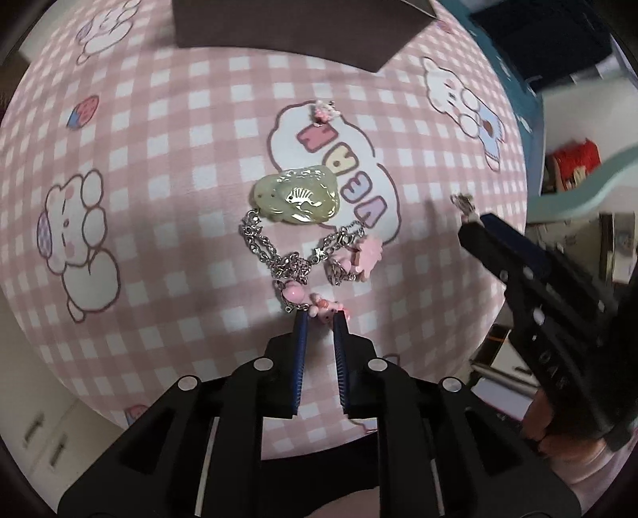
> Ignore everything else; how wide is the pale jade pendant? Report lengths in centimeters. Format: JSON
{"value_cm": 2.7}
